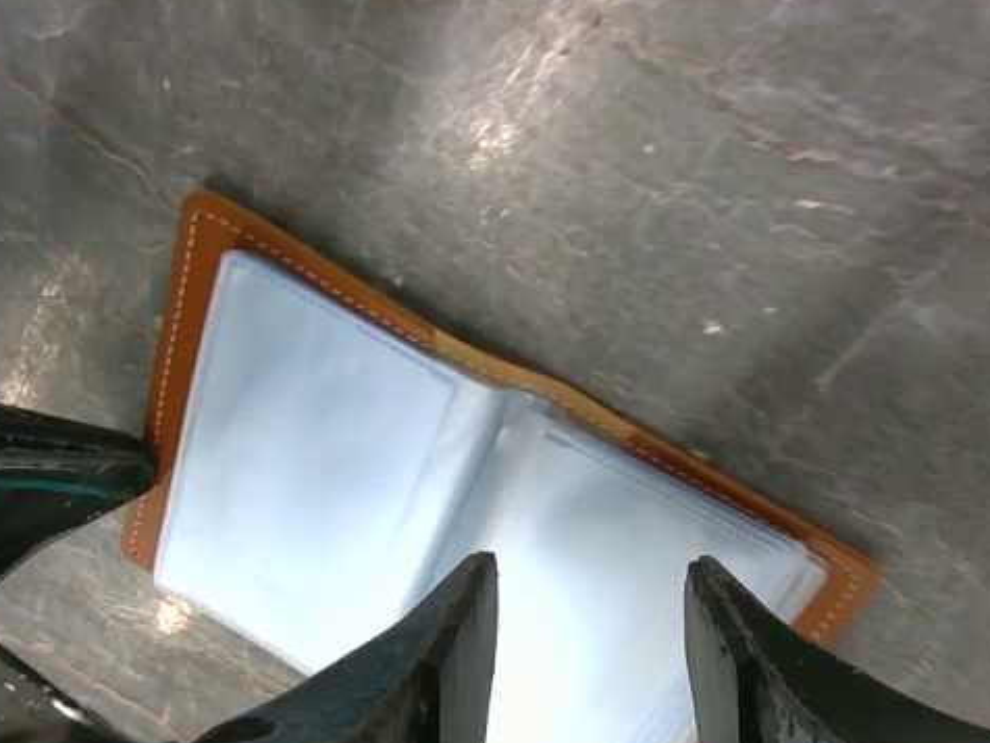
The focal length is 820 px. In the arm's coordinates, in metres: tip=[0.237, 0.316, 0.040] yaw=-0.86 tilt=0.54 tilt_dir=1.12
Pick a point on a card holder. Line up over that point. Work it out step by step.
Card holder: pixel (504, 463)
Spot straight below the gripper: (612, 523)
Gap right in the image ≈ -0.023 m
Gap up in the image ≈ 0.012 m
Image right, in the arm's axes = (cos(yaw), sin(yaw)) = (cos(-0.86), sin(-0.86)) = (0.652, -0.758)
Image up, in the arm's axes = (-sin(yaw), cos(yaw)) = (0.758, 0.652)
Move = gap right × image right + gap up × image up = -0.023 × (0.652, -0.758) + 0.012 × (0.758, 0.652) = (-0.006, 0.025) m
New position = tip + move = (0.237, 0.316) + (-0.006, 0.025) = (0.231, 0.341) m
Distance to move = √((-0.006)² + 0.025²) = 0.026 m
Lined up before the move (within 0.02 m)? 0.026 ≥ 0.02, so no
